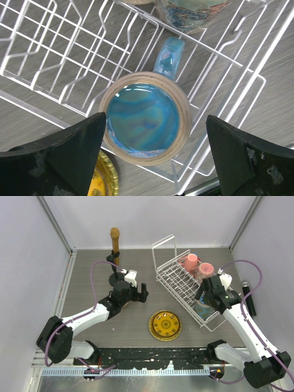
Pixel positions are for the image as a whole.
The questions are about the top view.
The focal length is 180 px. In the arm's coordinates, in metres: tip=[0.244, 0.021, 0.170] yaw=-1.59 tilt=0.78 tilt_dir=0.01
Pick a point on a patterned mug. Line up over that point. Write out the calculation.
Patterned mug: pixel (192, 14)
Going straight down, the gripper lands at: (154, 118)
Offset right in the picture ≈ 0.031 m
Offset up in the picture ≈ 0.089 m
Picture right, in the arm's axes = (cos(yaw), sin(yaw)) = (cos(-1.59), sin(-1.59)) = (-0.019, -1.000)
Picture up, in the arm's axes = (-sin(yaw), cos(yaw)) = (1.000, -0.019)
Move = offset right × picture right + offset up × picture up = 0.031 × (-0.019, -1.000) + 0.089 × (1.000, -0.019) = (0.088, -0.033) m
Target = tip + move = (0.244, 0.021) + (0.088, -0.033) = (0.332, -0.012) m
Distance to move = √(0.088² + (-0.033)²) = 0.094 m
Lined up to begin with (within 0.02 m)? 0.094 ≥ 0.02, so no
